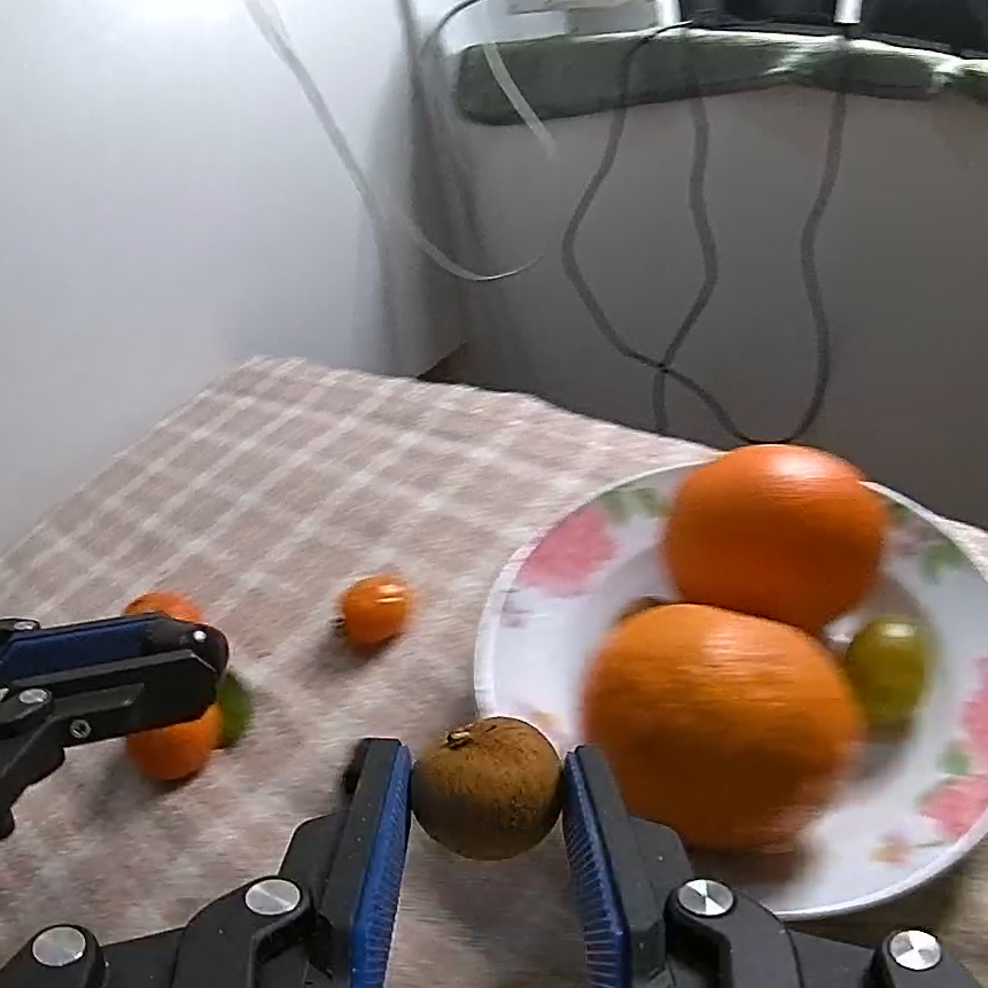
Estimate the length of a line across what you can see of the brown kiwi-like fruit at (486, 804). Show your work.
Real size ≈ 2.5 cm
Endpoints: (486, 720), (486, 860)
Apparent size = 860 - 720 = 140 px
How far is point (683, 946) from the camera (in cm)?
7.5
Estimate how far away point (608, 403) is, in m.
0.68
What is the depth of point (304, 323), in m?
0.57
